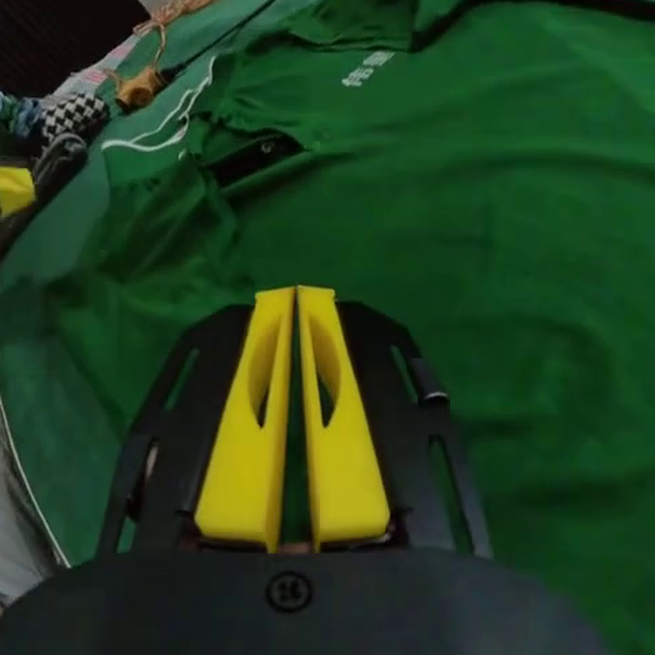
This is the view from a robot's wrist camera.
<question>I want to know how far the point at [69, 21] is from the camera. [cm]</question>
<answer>roughly 82.4 cm</answer>
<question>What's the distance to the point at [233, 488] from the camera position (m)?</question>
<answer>roughly 0.067 m</answer>
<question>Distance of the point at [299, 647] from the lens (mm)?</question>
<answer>roughly 41 mm</answer>
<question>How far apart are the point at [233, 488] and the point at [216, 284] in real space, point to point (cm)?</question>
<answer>roughly 24.2 cm</answer>
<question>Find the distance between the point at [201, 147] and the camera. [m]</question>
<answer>roughly 0.370 m</answer>
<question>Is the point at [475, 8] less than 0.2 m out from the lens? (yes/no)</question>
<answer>no</answer>
